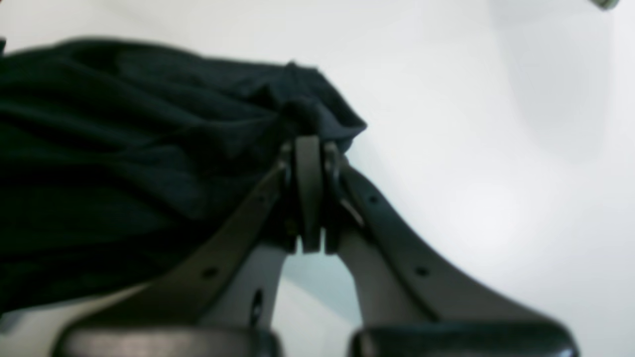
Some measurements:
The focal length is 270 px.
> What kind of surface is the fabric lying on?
A plain white surface
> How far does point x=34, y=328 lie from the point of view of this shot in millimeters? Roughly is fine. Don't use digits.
one hundred fifty-five millimetres
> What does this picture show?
It shows a black robot gripper at the edge of a wrinkled dark cloth on a white surface.
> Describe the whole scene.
A black gripper reaches in from the bottom of the view, with its fingers at the edge of a dark, crumpled piece of fabric. The fabric spreads across the left side of a plain white surface. The right side of the surface is mostly empty, apart from a faint shadow and a small object cut off at the top corner.
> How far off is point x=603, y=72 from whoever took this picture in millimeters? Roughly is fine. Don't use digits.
two hundred fifty-nine millimetres
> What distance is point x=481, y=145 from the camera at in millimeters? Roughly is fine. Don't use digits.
two hundred twenty-three millimetres
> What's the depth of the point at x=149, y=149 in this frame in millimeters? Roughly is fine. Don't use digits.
one hundred seventy-eight millimetres
